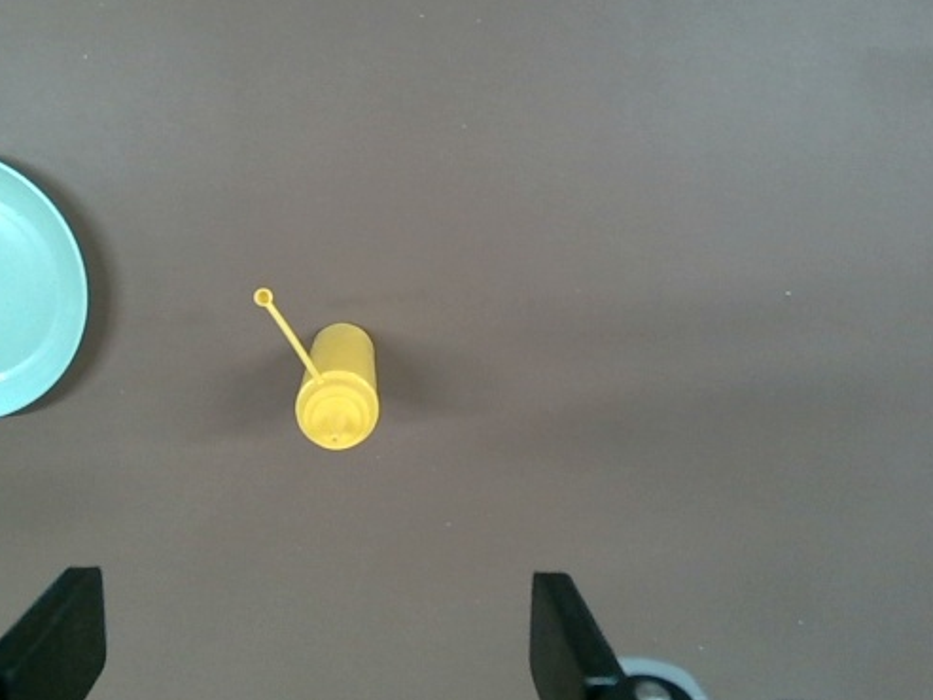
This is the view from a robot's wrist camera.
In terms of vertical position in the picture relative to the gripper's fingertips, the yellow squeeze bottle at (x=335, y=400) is further up.
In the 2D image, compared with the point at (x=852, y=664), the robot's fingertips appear higher.
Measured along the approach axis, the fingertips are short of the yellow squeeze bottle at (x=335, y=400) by 24.9 cm.
